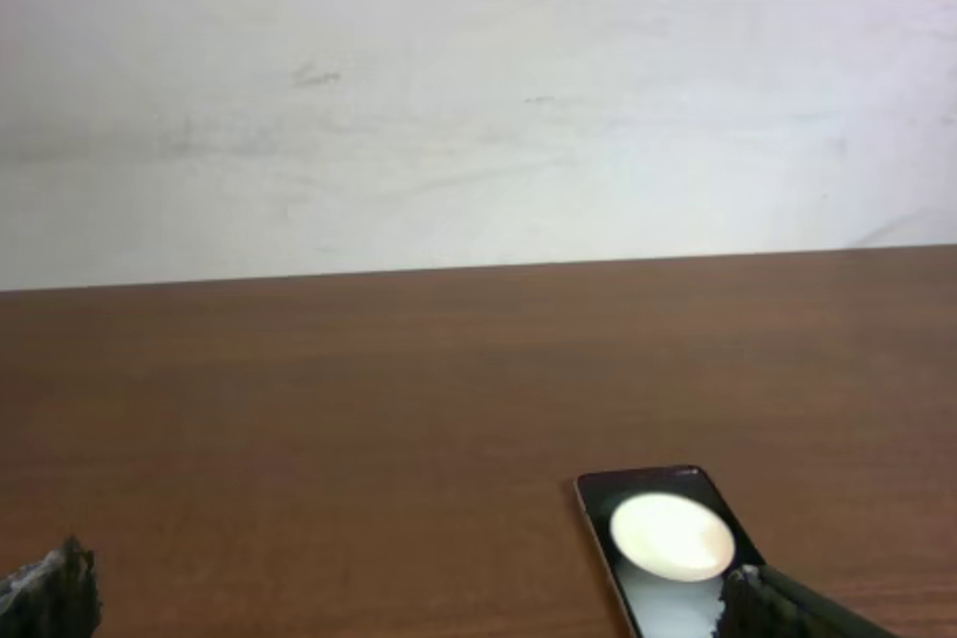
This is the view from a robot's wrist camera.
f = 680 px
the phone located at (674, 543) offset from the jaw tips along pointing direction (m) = 0.179
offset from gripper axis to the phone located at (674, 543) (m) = right: 0.120; down: 0.148
